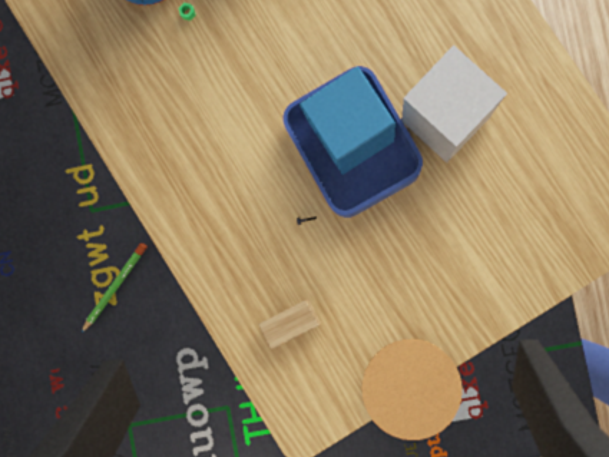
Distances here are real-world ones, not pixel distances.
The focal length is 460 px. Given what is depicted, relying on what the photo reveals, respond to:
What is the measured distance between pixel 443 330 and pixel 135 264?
294 millimetres

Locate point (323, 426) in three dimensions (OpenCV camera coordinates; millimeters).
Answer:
(18, 181, 409)

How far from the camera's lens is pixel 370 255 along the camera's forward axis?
1.362 ft

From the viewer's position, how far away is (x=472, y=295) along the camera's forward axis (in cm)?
39.6

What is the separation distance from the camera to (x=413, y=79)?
42.2 centimetres

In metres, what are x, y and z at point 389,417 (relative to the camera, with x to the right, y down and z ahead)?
(0.077, 0.170, 0.396)

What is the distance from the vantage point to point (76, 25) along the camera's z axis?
1.590ft

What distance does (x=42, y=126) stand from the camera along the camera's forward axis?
1.583ft

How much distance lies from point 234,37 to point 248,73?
37 millimetres

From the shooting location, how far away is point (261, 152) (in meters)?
0.441

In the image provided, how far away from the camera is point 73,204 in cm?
47.0

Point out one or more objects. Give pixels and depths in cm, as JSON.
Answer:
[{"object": "block", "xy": [350, 119], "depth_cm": 36.9}, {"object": "cube", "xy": [450, 103], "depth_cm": 35.8}, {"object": "pencil", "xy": [115, 285], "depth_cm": 44.9}, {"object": "nut", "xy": [186, 7], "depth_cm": 46.3}, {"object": "coaster", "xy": [411, 388], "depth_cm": 39.4}, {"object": "tray", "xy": [363, 174], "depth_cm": 42.0}]

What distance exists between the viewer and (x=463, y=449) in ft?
1.266
